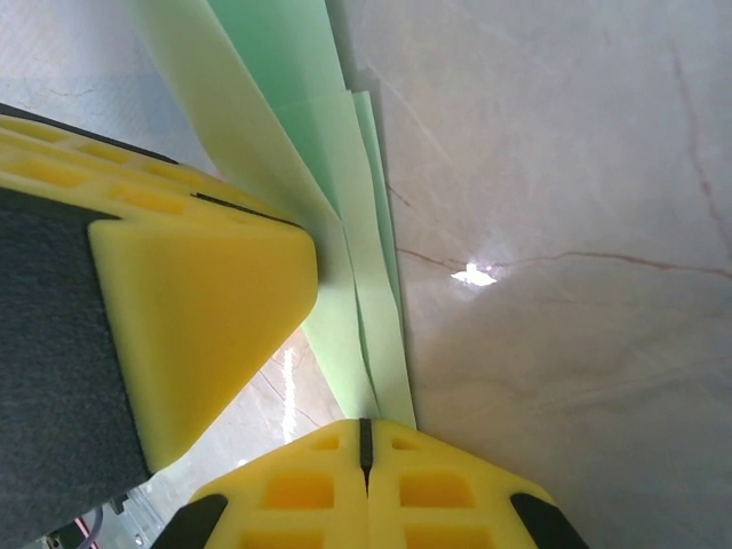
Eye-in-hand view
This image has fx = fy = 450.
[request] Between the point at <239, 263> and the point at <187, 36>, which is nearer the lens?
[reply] point at <239, 263>
